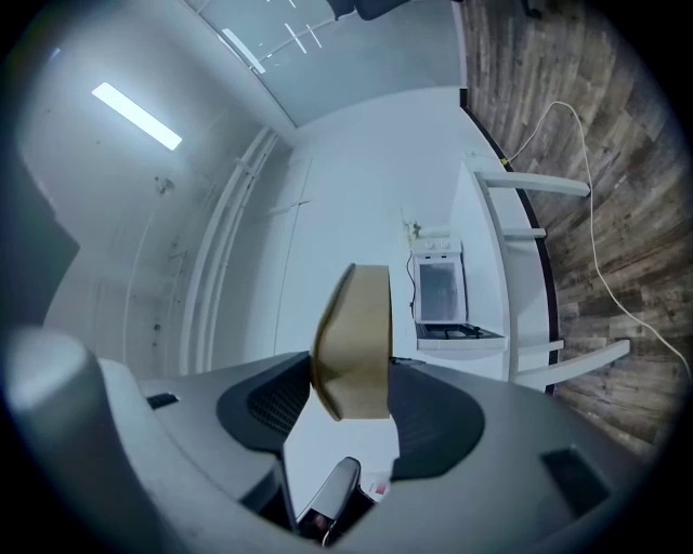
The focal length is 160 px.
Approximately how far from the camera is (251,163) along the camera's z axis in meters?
1.949

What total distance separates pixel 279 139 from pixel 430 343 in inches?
142.48

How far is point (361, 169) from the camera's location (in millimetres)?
1694

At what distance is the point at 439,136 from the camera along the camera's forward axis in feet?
4.598

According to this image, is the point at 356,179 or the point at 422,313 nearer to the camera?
the point at 422,313

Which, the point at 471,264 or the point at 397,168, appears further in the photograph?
the point at 397,168

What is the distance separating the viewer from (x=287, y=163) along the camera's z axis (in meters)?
2.438

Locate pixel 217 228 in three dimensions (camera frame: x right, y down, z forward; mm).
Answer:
(-1523, -538, 1577)

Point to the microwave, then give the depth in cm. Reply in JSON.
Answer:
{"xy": [443, 295], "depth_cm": 82.0}

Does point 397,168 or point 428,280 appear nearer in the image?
point 428,280

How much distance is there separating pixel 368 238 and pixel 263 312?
1384mm

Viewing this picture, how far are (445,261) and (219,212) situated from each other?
224.3 centimetres

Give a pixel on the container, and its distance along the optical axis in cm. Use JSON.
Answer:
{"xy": [354, 343], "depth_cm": 9.6}

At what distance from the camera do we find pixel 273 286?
173.6 centimetres

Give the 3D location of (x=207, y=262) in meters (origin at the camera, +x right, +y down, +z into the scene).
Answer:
(-1.539, -0.136, 1.471)

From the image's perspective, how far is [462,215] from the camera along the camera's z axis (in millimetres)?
742

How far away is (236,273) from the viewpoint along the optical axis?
213.6 cm

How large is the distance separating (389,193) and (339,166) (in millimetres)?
878

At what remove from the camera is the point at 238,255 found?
222.9 centimetres
